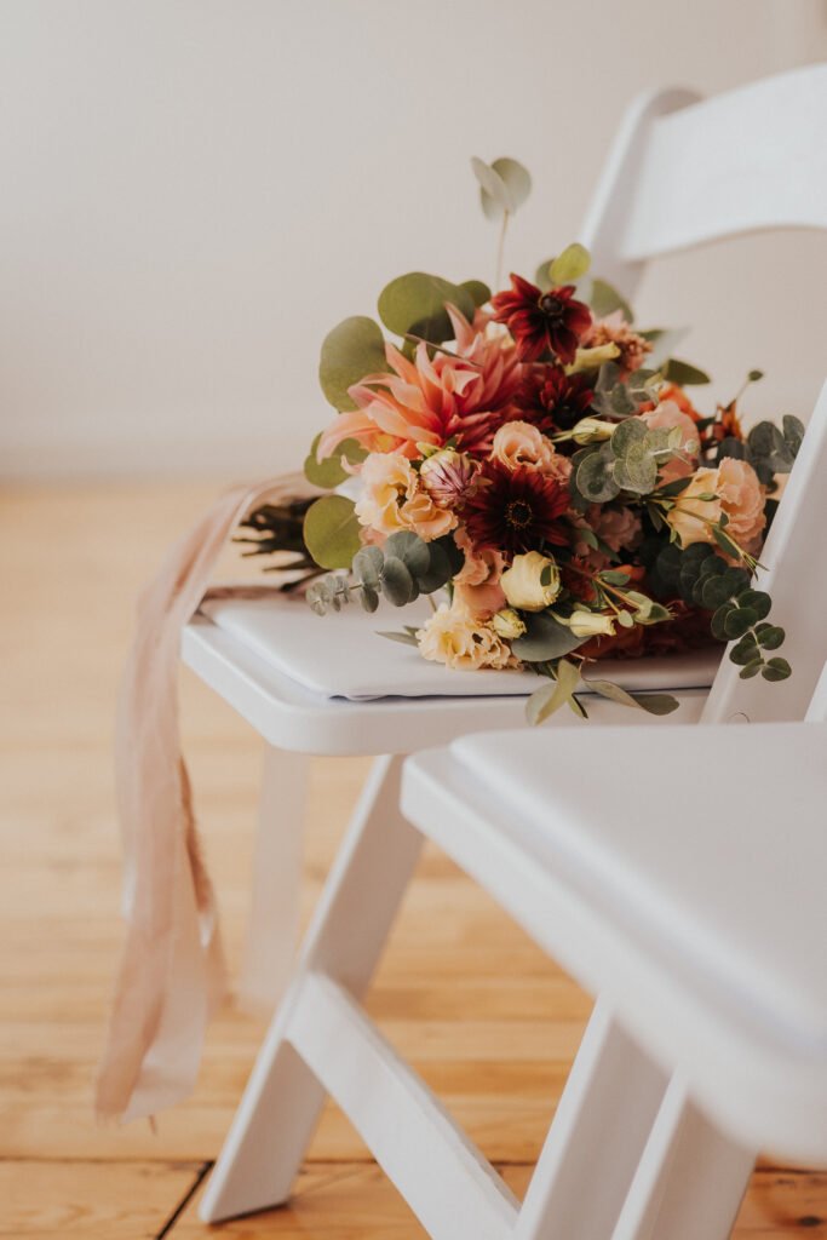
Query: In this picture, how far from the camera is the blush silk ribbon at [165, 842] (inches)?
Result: Around 68.6 inches.
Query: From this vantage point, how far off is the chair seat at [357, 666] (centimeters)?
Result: Estimated at 146.8 centimeters.
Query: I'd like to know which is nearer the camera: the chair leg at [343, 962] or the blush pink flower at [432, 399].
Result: The blush pink flower, I think.
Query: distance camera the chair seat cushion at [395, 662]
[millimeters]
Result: About 1484 millimeters.
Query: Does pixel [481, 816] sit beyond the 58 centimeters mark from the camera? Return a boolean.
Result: True
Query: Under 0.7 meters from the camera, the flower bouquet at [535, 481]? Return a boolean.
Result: False
